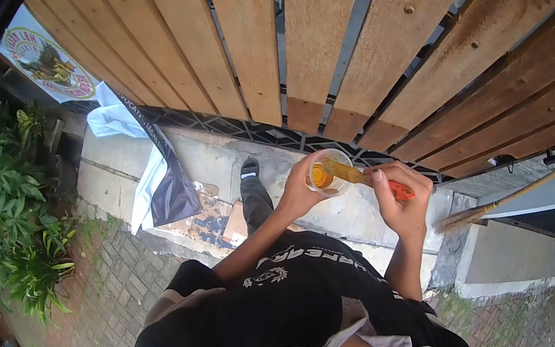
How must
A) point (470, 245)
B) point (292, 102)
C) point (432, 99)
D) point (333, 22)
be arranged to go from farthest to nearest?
point (470, 245) → point (292, 102) → point (432, 99) → point (333, 22)

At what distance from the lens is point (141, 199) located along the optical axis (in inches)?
56.63

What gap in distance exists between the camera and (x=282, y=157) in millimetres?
1434

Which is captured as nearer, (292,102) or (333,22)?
(333,22)

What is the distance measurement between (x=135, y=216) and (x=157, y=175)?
0.37 meters

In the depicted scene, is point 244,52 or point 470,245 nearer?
point 244,52

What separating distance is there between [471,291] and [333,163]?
2.13 m

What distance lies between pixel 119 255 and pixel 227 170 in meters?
1.28

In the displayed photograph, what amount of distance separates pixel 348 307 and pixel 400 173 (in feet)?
0.54

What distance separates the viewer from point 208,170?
1.47 m

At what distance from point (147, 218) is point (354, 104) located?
5.147 ft

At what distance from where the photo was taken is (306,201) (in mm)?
415

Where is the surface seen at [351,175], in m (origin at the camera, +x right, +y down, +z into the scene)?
(0.108, 0.002, 0.314)

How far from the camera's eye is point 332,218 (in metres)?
1.38

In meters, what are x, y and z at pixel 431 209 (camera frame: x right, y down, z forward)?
(1.087, 0.246, 1.303)

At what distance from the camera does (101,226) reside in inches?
61.19

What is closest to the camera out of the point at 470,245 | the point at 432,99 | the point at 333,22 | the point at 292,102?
the point at 333,22

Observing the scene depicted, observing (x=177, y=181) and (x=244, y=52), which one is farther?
(x=177, y=181)

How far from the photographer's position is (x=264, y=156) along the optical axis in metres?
1.43

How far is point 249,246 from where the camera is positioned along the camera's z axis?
38.9 cm

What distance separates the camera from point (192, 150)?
148.2 centimetres

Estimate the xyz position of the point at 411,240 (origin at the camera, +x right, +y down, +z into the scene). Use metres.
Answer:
(0.186, 0.093, 0.262)

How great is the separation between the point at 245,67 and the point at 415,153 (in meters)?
0.82
